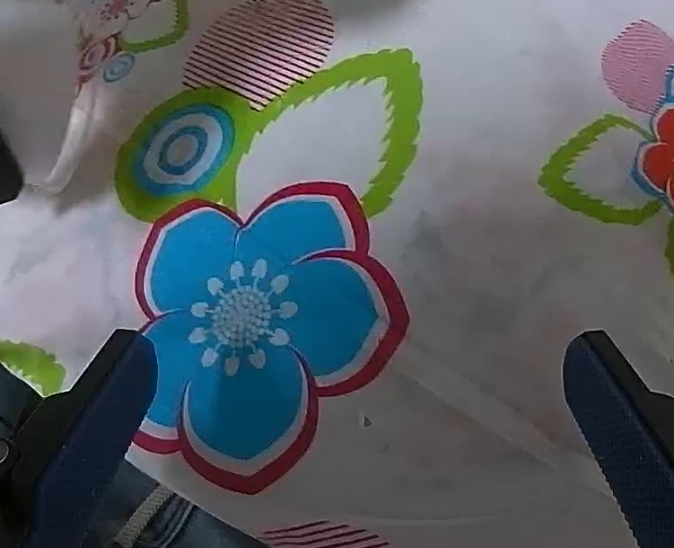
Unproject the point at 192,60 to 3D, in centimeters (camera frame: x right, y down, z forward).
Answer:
(-5.8, -8.2, 20.0)

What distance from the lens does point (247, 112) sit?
0.603 feet

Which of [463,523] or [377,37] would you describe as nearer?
[463,523]

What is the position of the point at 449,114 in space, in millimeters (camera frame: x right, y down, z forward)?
(35, -49, 165)

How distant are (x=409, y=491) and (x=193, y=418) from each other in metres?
0.062

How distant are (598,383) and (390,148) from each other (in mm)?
97

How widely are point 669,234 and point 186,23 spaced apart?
19.9cm

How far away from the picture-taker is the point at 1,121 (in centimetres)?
14.3

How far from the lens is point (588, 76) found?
0.157m

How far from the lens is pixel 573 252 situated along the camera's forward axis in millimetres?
140

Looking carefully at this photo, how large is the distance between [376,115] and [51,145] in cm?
10.7

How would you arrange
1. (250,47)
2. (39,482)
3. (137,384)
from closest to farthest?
(39,482), (137,384), (250,47)

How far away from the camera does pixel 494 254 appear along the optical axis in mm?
146

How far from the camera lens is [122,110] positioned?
20.0 centimetres

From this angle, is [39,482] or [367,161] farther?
[367,161]

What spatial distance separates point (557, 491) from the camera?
12.1 centimetres

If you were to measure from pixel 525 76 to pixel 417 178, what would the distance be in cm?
5.1

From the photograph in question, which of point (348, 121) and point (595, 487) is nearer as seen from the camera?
point (595, 487)

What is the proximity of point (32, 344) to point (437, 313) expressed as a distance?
0.135m

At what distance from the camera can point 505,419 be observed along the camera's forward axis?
13.0 cm

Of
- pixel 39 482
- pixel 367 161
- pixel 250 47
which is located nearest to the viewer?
pixel 39 482

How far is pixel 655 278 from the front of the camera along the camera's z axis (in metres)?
0.131

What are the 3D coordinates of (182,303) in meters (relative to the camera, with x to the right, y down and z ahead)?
(-0.046, 0.010, 0.163)
